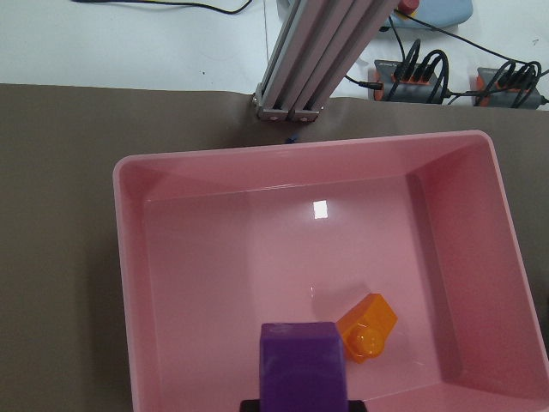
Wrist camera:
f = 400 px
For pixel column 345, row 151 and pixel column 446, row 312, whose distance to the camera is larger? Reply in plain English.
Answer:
The more distant is pixel column 446, row 312.
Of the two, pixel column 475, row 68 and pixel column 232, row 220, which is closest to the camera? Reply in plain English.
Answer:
The closer one is pixel column 232, row 220.
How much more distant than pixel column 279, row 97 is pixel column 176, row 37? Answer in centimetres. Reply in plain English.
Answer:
by 15.9 cm
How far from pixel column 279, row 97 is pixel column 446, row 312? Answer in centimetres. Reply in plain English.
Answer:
About 28.5 cm, straight-line.
